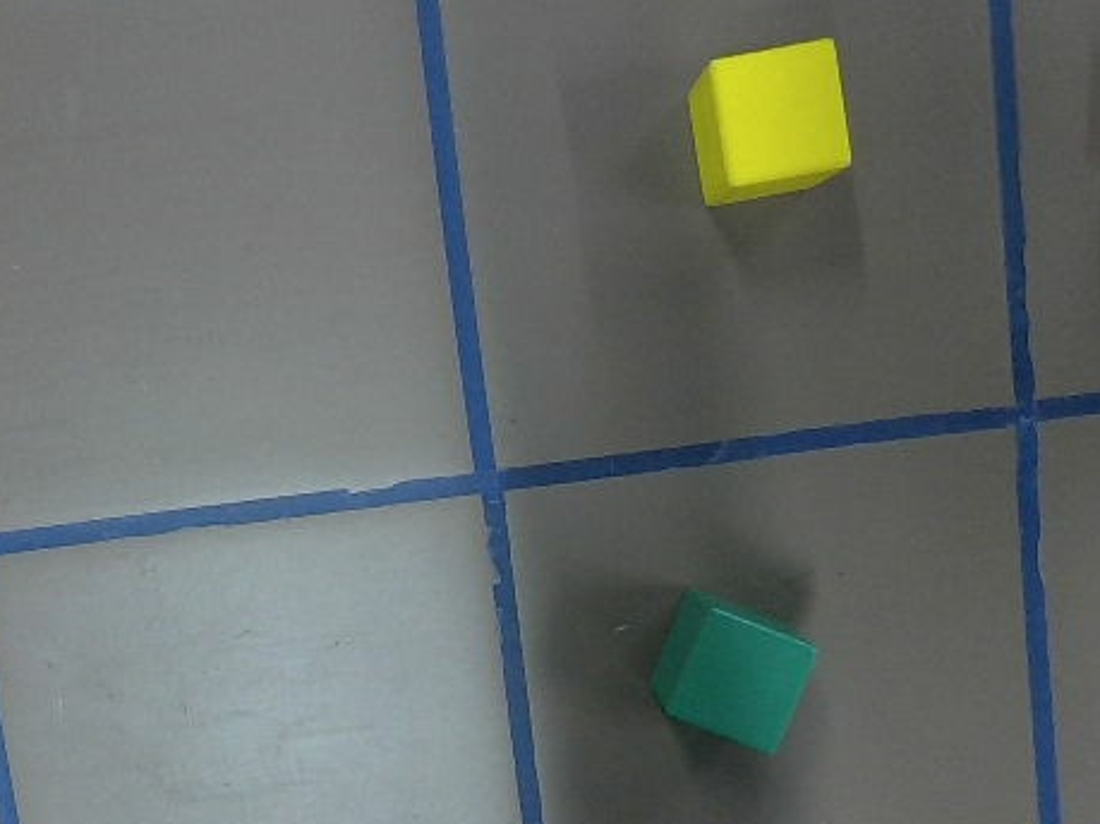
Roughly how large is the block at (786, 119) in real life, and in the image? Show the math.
Real size ≈ 5.8 cm
Edge pixels: (696, 136), (845, 108)
Size in the image = √((845 - 696)² + (136 - 108)²) = 152 px
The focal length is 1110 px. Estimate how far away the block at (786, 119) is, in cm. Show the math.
Depth = focal length × real size / size in the image = 1110 × 5.8 / 152 = 42.4 cm
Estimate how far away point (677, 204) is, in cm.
48.3
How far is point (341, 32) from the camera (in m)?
0.472
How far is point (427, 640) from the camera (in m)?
0.504
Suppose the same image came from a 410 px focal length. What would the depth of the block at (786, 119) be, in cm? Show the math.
Depth = focal length × real size / size in the image = 410 × 5.8 / 152 = 15.6 cm
